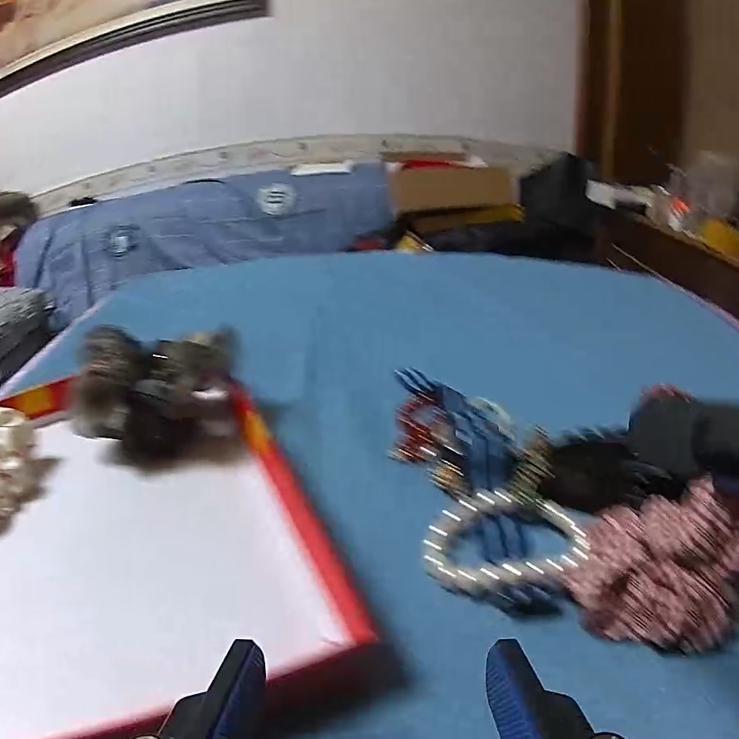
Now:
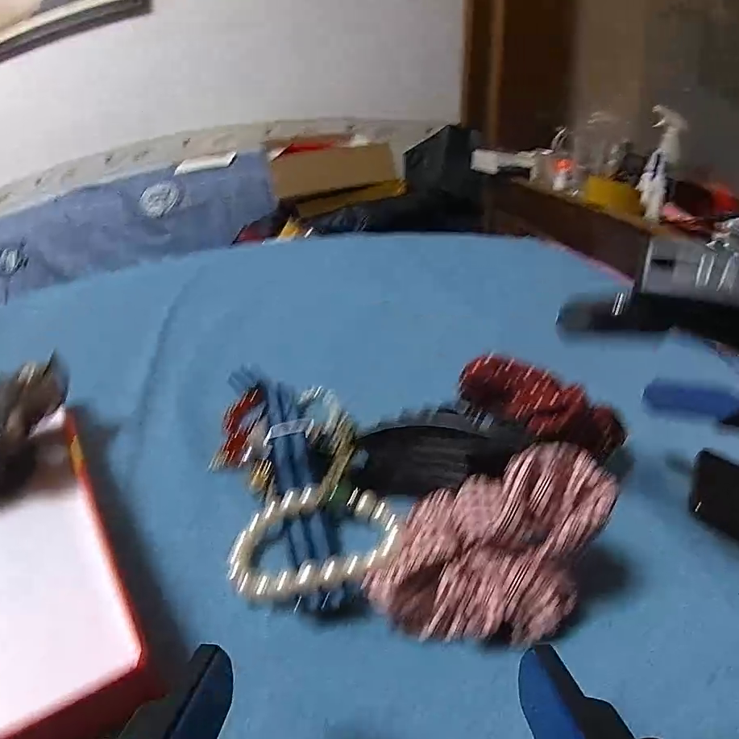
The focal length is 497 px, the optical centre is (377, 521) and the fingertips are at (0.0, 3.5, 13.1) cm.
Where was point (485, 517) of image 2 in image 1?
[667, 533]
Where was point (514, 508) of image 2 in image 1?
[693, 528]
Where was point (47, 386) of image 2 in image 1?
[219, 356]
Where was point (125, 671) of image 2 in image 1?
[332, 652]
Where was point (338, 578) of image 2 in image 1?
[533, 576]
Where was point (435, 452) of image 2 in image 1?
[612, 470]
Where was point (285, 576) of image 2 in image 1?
[482, 570]
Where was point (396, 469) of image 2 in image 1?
[569, 482]
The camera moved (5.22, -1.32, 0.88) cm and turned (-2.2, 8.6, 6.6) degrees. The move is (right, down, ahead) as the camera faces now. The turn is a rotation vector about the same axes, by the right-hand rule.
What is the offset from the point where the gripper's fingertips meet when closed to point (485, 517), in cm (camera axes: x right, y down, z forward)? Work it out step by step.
Match in image 1: (667, 533)
Lens distortion: too large to triangulate
Estimated depth ≈ 18.0 cm
Right of the camera = (x − centre x) × depth ÷ focal length = (485 − 377) × 18.0 ÷ 497 = 3.9 cm
Down from the camera = (y − centre y) × depth ÷ focal length = (517 − 521) × 18.0 ÷ 497 = -0.1 cm
Offset = (right, down, depth) − fingertips = (3.9, -0.1, 18.0) − (0.0, 3.5, 13.1) = (3.9, -3.6, 4.9) cm
Would closing now pinch that exact spot? no
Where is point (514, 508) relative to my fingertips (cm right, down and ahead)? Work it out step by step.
Match in image 1: (693, 528)
Lens distortion: too large to triangulate
Estimated depth ≈ 17.2 cm
Right of the camera ≈ 4.9 cm
Down from the camera ≈ -0.5 cm
Offset = (right, down, depth) − fingertips = (4.9, -0.5, 17.2) − (0.0, 3.5, 13.1) = (4.9, -4.0, 4.1) cm
Would closing now pinch that exact spot? no
